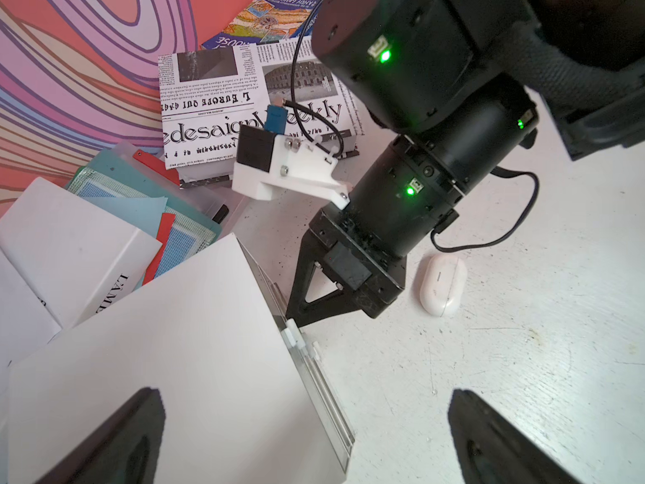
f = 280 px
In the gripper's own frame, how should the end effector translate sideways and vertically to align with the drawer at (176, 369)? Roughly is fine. left by 0.08 m; down by 0.05 m
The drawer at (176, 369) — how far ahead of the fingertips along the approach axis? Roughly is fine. 0.06 m
